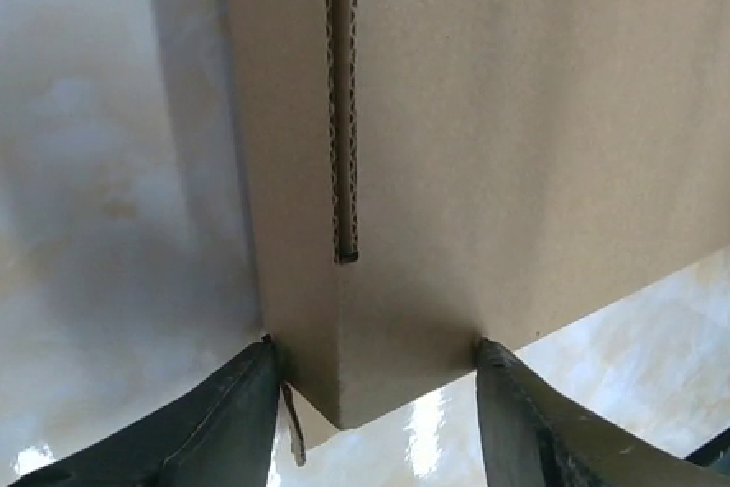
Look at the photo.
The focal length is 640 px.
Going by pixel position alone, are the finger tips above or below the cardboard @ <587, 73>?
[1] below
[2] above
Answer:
[1]
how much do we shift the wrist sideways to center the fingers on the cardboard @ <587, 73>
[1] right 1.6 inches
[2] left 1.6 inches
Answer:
[1]
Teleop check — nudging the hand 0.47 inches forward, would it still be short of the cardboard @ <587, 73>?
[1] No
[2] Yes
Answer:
[2]
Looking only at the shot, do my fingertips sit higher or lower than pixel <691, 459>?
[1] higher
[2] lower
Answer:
[1]
